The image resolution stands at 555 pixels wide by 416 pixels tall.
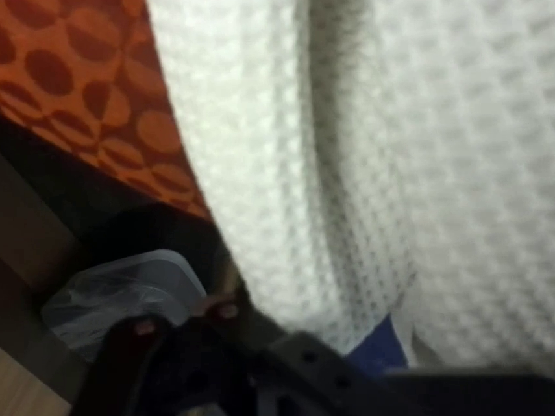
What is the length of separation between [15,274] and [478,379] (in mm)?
1629

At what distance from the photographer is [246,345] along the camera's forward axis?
0.102 m

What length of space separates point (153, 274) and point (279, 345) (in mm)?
1427

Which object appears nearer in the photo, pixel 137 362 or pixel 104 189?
pixel 137 362

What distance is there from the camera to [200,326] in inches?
4.52

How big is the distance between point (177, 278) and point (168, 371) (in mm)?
1392

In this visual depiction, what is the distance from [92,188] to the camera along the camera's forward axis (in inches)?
59.35

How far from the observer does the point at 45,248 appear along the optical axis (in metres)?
1.580

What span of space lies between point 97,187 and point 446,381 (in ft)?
5.019

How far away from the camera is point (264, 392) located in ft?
0.314

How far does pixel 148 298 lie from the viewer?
144.6cm

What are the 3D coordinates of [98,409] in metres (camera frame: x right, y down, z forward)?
(-0.032, 0.036, 0.087)

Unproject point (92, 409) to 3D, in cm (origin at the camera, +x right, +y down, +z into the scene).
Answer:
(-3.3, 3.6, 8.7)

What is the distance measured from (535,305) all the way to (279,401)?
0.185 feet

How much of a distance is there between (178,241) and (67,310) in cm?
40.3

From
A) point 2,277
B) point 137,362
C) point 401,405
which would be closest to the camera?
point 401,405

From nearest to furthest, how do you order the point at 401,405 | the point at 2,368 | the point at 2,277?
the point at 401,405
the point at 2,368
the point at 2,277

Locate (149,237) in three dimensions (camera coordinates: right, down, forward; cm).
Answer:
(-40.2, 9.4, 153.5)

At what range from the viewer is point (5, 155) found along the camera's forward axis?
4.922ft

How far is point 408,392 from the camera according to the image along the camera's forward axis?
0.090 m

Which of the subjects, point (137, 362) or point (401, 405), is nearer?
point (401, 405)

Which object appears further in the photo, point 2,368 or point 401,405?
point 2,368

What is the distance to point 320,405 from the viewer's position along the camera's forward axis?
0.080m
